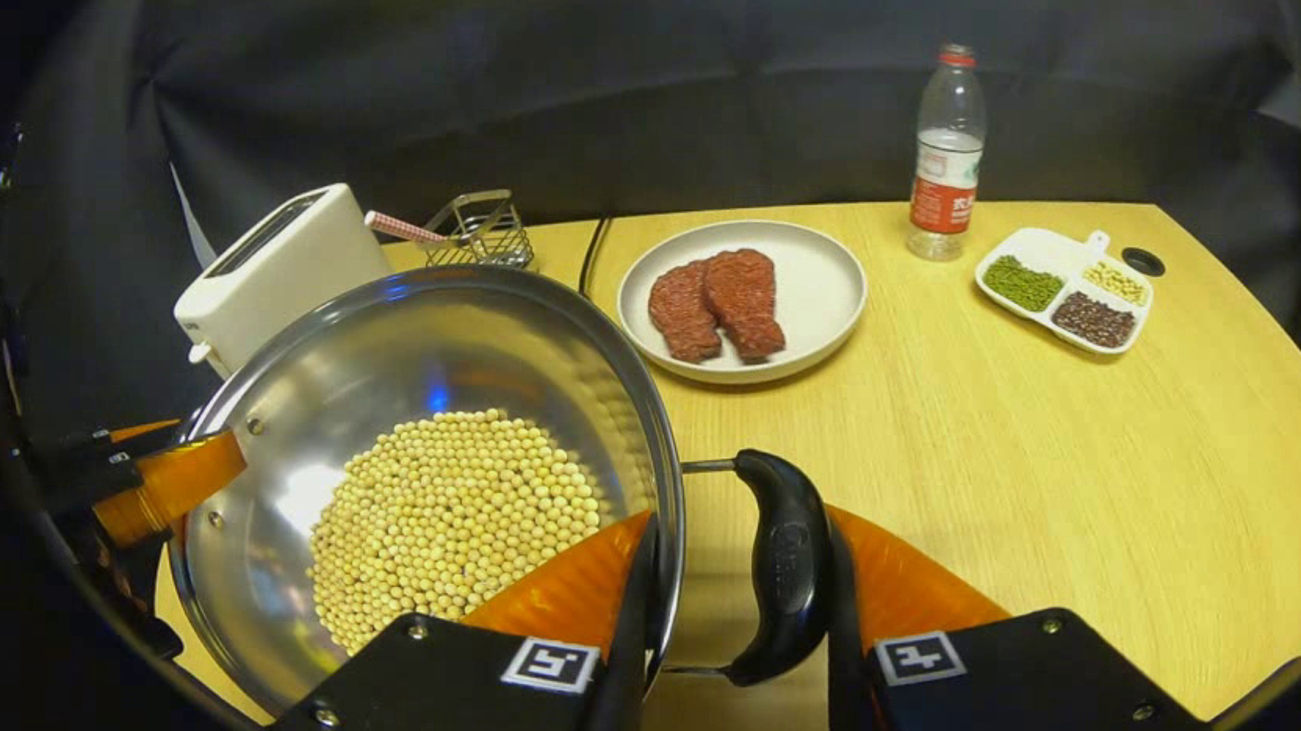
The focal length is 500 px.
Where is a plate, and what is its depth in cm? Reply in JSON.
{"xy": [822, 279], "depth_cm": 44.3}
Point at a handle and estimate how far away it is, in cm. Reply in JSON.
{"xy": [794, 542], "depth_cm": 10.7}
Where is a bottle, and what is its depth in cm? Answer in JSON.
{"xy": [954, 104], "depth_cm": 36.4}
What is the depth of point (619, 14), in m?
0.430
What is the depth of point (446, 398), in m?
0.232
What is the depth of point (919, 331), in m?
0.386
